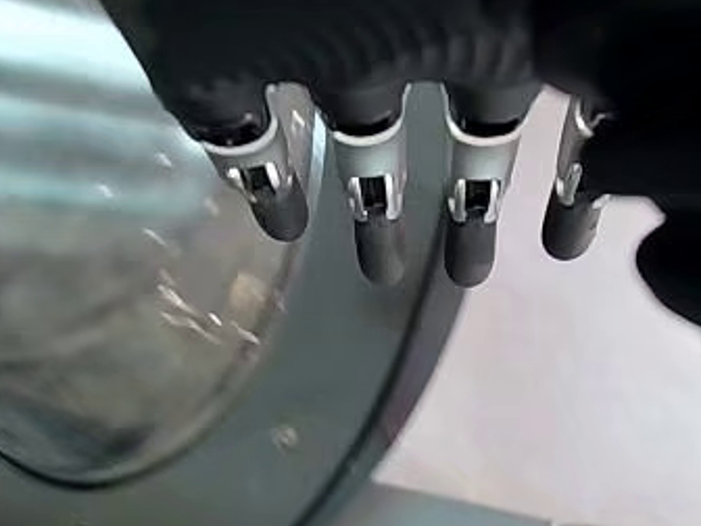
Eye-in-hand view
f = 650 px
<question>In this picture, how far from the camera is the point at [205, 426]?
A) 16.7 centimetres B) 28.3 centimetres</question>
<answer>B</answer>
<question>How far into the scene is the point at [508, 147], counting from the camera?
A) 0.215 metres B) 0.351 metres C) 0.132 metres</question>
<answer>C</answer>
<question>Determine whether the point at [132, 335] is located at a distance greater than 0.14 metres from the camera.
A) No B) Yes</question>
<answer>B</answer>
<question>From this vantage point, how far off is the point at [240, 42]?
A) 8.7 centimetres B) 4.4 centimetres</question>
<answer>A</answer>
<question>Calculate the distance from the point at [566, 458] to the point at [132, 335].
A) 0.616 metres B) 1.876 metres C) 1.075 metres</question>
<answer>A</answer>
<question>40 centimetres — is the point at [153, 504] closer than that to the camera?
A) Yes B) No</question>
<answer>A</answer>
